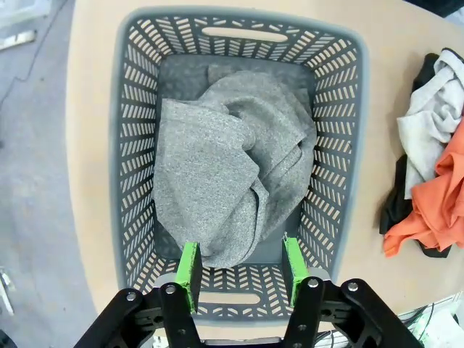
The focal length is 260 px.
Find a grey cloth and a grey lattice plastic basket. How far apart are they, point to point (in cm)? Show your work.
Grey cloth: pixel (234, 161), depth ~ 23.8 cm
Grey lattice plastic basket: pixel (330, 54), depth ~ 24.5 cm
Difference across the image ~ 15.4 cm
Depth difference = 24.5 - 23.8 = 0.7 cm
Total distance = sqrt(difference across the image**2 + depth difference**2) = sqrt(15.4**2 + 0.7**2) = 15.4 cm
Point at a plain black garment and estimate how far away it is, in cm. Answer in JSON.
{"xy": [396, 208], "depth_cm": 33.9}
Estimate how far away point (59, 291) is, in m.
1.335
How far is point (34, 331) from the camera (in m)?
1.420
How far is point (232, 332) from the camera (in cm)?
40.3
